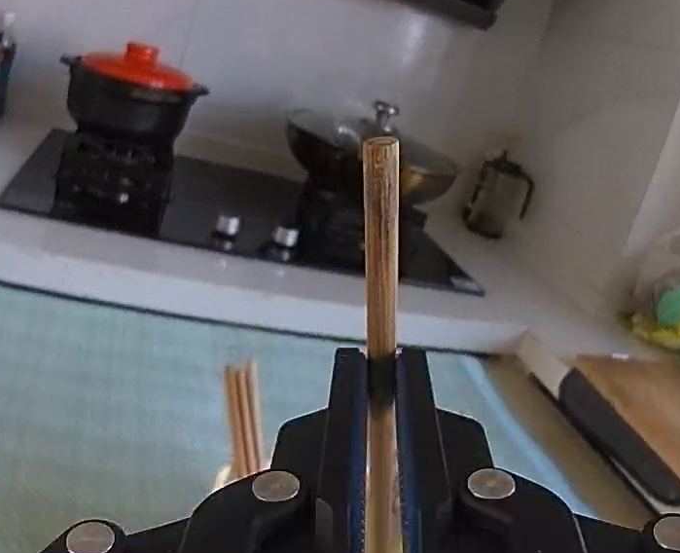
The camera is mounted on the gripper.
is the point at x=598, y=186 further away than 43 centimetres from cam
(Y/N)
Y
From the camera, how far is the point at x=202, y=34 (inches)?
Looking through the camera, the point at x=202, y=34 is about 43.8 inches away.
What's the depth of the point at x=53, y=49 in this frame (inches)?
In camera coordinates, the point at x=53, y=49 has a depth of 40.8 inches.
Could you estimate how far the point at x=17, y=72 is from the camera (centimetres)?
In this image, the depth of the point at x=17, y=72 is roughly 102.9 centimetres.
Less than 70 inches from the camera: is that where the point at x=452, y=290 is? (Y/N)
Y
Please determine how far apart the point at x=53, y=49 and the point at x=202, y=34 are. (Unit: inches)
The point at x=202, y=34 lies at a distance from the point at x=53, y=49 of about 12.1 inches.
